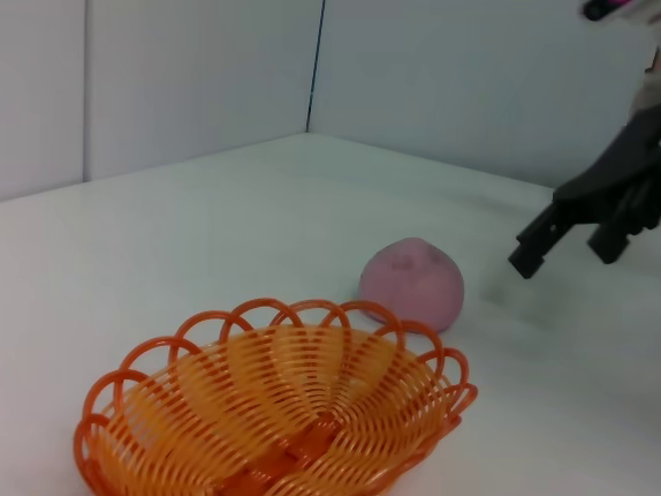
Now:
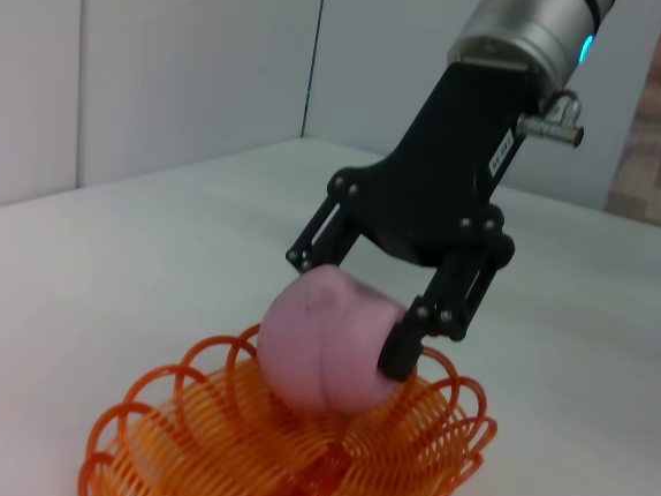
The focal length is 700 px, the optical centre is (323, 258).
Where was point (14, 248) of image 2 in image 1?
[21, 238]
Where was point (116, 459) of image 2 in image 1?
[112, 422]
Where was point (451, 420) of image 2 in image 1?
[436, 389]
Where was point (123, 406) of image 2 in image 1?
[119, 373]
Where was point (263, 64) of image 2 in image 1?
[265, 61]
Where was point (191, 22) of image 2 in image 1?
[194, 21]
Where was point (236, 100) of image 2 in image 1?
[240, 98]
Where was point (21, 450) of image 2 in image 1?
[24, 419]
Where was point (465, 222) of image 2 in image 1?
moved
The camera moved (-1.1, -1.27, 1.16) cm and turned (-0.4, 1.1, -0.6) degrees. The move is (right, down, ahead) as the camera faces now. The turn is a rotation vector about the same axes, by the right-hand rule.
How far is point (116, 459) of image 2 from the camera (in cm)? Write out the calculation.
Match in image 1: (112, 422)
Lens distortion: small
With the camera's turn undone = (112, 422) rotated by (0.4, -1.1, 0.6) degrees = (96, 416)
Shift in y = 416 - 459 = -43 px
Pixels from centre = 416 - 258 = 158 px
Depth = (focal length * move down - pixels from centre * move ahead) / shift = (700 * (-1.27) - 158 * 1.16) / (-43) = (-889 - 183.28) / (-43) = -1072.28 / (-43) = 24.9 cm
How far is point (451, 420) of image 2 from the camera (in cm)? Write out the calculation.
Match in image 1: (436, 389)
Lens distortion: small
With the camera's turn undone = (436, 389) rotated by (0.4, -1.1, 0.6) degrees = (421, 385)
Shift in y = 385 - 420 = -35 px
Pixels from centre = 385 - 258 = 127 px
Depth = (focal length * move down - pixels from centre * move ahead) / shift = (700 * (-1.27) - 127 * 1.16) / (-35) = (-889 - 147.32) / (-35) = -1036.32 / (-35) = 29.6 cm
